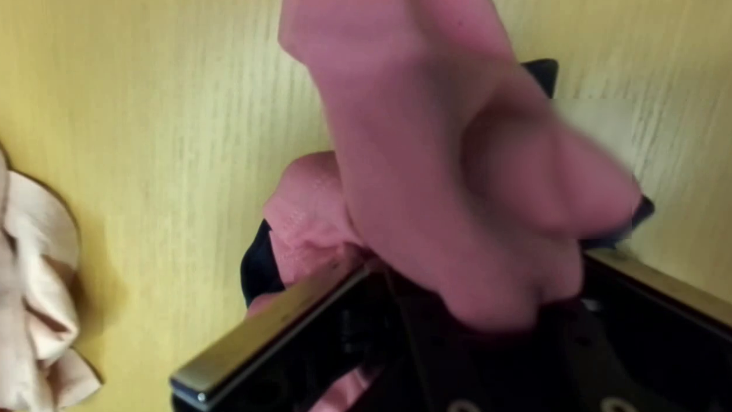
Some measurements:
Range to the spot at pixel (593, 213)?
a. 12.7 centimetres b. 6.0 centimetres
a.
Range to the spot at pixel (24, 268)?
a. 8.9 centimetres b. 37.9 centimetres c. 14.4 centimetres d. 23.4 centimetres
d.
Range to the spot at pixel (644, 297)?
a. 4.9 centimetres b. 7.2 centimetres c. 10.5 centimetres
c.
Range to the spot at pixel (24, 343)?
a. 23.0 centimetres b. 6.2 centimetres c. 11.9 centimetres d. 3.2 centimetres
a.
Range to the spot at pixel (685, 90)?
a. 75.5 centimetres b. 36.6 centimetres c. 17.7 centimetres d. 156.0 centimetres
c.
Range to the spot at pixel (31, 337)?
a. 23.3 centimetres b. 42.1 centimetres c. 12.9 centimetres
a.
